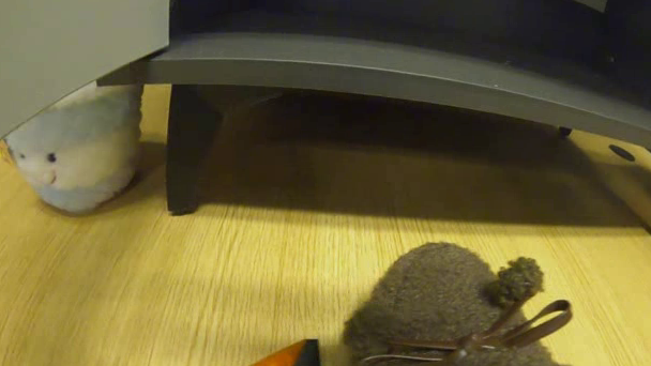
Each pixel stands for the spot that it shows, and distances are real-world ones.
**Question:** how far between the point at (259, 232) and the point at (161, 52)
Use a full sentence.
**Answer:** A string stretched from the point at (259, 232) to the point at (161, 52) would measure 0.152 meters.

**Question:** So which is further, the point at (161, 52) or the point at (259, 232)? Use a full sentence.
**Answer:** In this photo, of the point at (161, 52) and the point at (259, 232), the more distant one is the point at (259, 232).

**Question:** Between the point at (265, 185) and the point at (496, 8), how far is it? Use a full sentence.
**Answer:** The Euclidean distance from the point at (496, 8) to the point at (265, 185) measures 0.374 meters.

**Question:** The point at (319, 204) is how far from the camera? Use a full sentence.
**Answer:** The distance from the camera to the point at (319, 204) comes out to 0.269 meters.

**Question:** what depth is the point at (496, 8) at
Use a full sentence.
**Answer:** The estimated depth of the point at (496, 8) from the camera is 0.346 meters.

**Question:** Give me the direct distance from the point at (319, 204) to the point at (319, 326). Use a full sentence.
**Answer:** As the crow flies, the point at (319, 204) to the point at (319, 326) is 0.116 meters.

